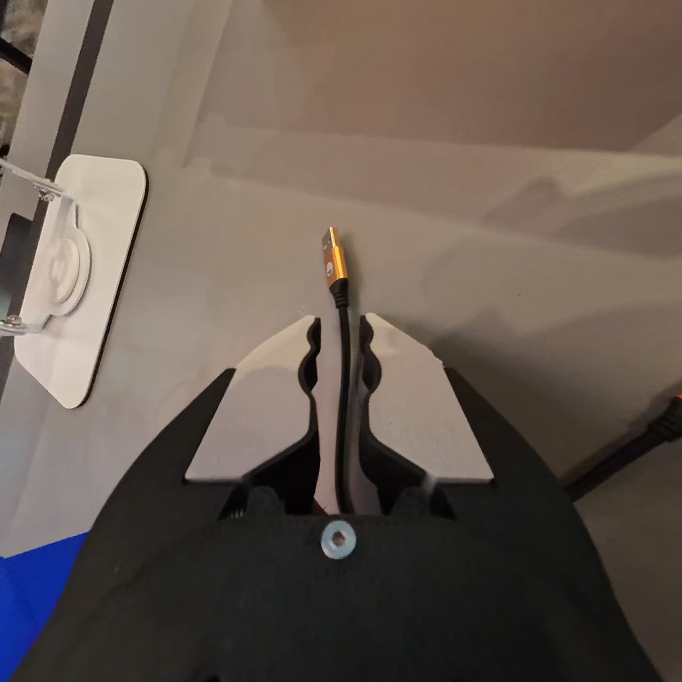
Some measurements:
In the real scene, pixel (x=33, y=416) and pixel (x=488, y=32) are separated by 18 inches, point to point.
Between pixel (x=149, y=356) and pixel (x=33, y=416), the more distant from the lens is pixel (x=33, y=416).
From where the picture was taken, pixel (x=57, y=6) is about 14 inches away.
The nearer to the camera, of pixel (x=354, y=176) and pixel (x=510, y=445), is pixel (x=510, y=445).
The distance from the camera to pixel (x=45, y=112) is 13 inches.
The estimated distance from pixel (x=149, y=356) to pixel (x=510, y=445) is 10 inches.
